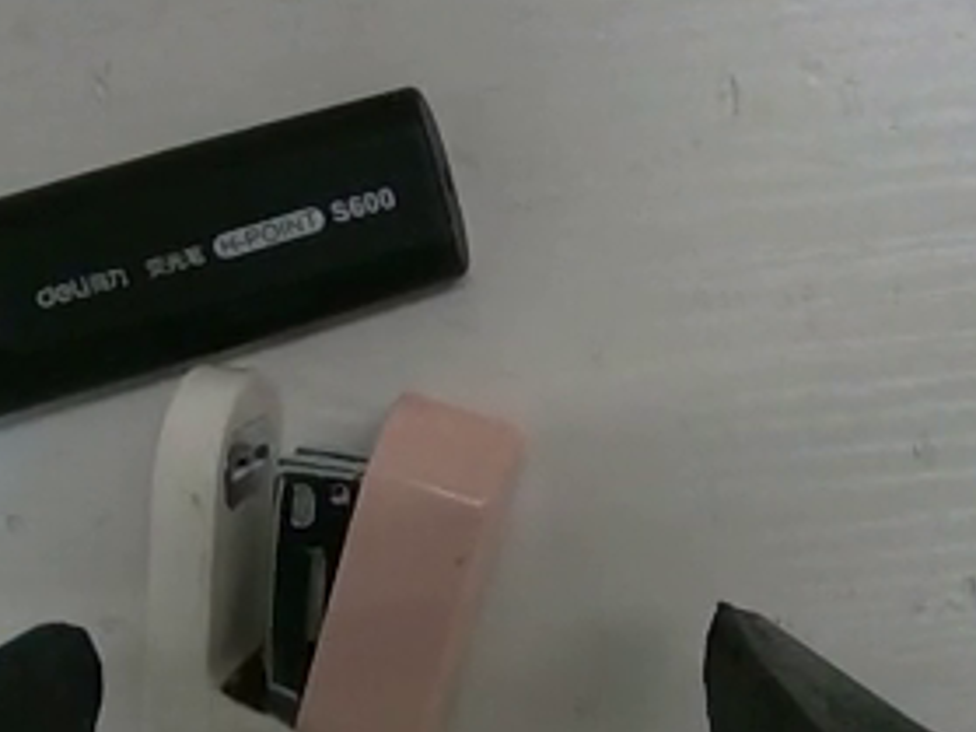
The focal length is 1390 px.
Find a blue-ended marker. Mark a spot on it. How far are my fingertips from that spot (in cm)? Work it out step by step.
Where the fingertips would meet: at (398, 647), depth ≈ 14.9 cm
Blue-ended marker: at (155, 264), depth ≈ 17.0 cm
Ahead = object depth − fingertip depth = 17.0 − 14.9 = 2.1 cm
Right of the fingertips ≈ -3.1 cm
Down from the fingertips ≈ -4.4 cm
Total distance = √(ahead² + right² + down²) = √(2.1² + (-3.1)² + (-4.4)²) = 5.8 cm
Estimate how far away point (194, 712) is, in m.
0.17
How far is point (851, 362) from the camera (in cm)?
17.1
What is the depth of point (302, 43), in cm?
17.6
